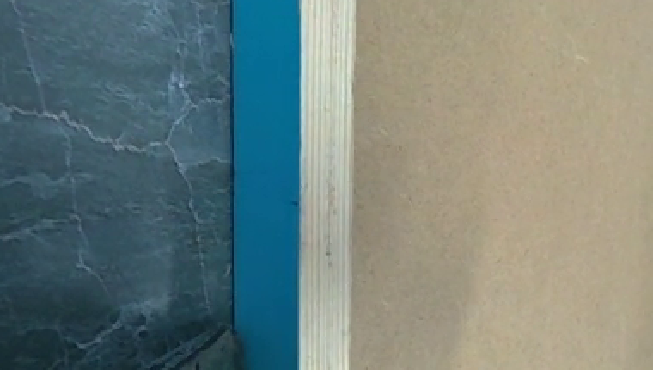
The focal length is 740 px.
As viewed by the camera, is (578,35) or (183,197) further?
(578,35)

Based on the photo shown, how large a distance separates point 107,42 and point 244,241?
44 millimetres

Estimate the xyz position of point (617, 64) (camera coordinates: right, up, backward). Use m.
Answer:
(0.102, 0.043, -0.252)

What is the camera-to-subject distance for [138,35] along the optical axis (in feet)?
0.46

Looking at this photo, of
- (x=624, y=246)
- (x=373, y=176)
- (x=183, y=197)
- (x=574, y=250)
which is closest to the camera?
(x=183, y=197)

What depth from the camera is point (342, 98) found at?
15.5 centimetres

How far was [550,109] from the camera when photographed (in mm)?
222

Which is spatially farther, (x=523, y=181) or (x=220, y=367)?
(x=523, y=181)

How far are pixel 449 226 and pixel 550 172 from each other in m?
0.05

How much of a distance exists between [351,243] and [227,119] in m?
0.04

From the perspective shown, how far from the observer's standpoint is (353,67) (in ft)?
0.52

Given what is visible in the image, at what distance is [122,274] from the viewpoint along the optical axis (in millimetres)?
140

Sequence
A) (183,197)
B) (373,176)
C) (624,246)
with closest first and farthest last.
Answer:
(183,197), (373,176), (624,246)

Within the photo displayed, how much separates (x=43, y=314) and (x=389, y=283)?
2.95 inches

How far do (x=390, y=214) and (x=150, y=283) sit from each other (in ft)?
0.19

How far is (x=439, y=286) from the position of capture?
18.8 cm

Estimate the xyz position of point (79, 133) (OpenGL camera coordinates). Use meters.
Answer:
(-0.040, 0.008, -0.134)

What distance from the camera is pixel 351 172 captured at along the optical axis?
0.540 ft

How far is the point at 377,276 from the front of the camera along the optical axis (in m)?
0.17

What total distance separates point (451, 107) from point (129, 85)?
3.15 inches

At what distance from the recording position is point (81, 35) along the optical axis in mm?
134

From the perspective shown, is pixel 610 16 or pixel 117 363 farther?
pixel 610 16

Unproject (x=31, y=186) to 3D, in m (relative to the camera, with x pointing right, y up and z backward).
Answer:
(-0.046, -0.001, -0.129)
